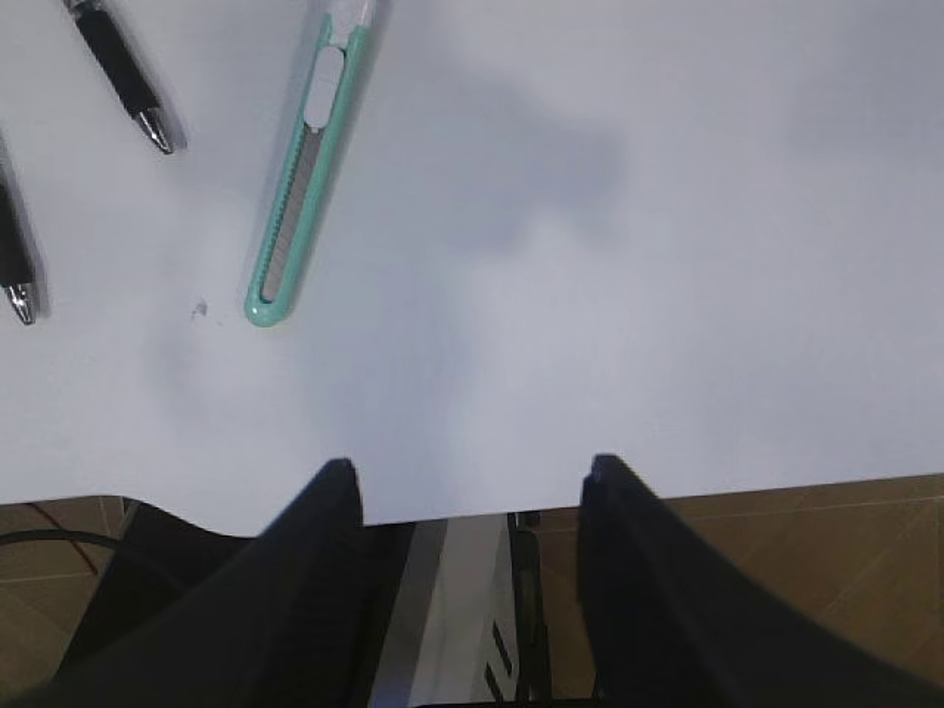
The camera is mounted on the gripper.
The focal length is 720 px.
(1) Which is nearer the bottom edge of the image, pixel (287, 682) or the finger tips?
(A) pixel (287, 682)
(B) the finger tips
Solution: (A)
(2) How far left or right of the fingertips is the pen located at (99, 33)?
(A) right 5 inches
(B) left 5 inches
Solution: (B)
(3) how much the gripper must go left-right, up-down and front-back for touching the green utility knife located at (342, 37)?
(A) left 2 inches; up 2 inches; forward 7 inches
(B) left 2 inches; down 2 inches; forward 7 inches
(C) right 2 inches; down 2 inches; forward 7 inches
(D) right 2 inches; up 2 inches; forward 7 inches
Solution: (A)
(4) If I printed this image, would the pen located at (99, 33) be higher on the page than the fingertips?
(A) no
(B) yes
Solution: (B)
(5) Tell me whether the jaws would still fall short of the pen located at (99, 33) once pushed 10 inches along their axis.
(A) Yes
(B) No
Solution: (B)
